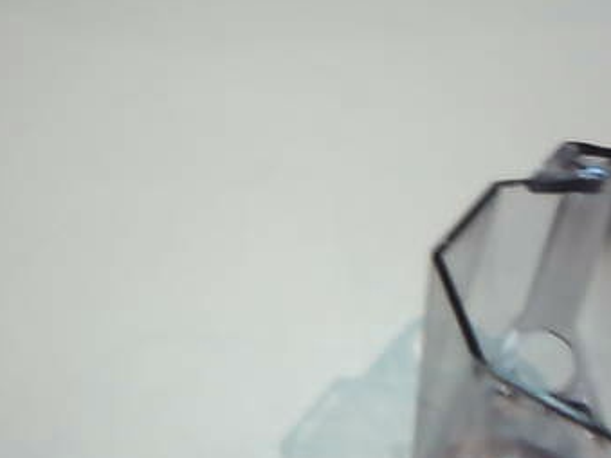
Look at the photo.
> How far is it from pixel (226, 347) over to pixel (101, 247) (meters)? Reply in plain English.
The direct distance between pixel (226, 347) and pixel (101, 247) works out to 0.073 m.
> Please tell me the depth of pixel (101, 247) as seen from the camera. (in meters) Reply in plain English.
The depth at pixel (101, 247) is 0.325 m.
> What's the camera's distance to pixel (303, 15) (meters)? Reply in plain English.
The camera sees pixel (303, 15) at a depth of 0.471 m.
> Depth ordering question: pixel (226, 347) in front of pixel (251, 94) relative to the camera?
yes
> What is the depth value of pixel (118, 159) (meters)? Reply in plain English.
From the lens, pixel (118, 159) is about 0.368 m away.
> In three-dimensional space, how far apart are pixel (303, 15) and pixel (118, 159) (meters)? Reply in plain English.
A string stretched from pixel (303, 15) to pixel (118, 159) would measure 0.160 m.
> What depth does the camera see pixel (17, 379) at (meters)? Reply in plain English.
From the lens, pixel (17, 379) is about 0.275 m away.
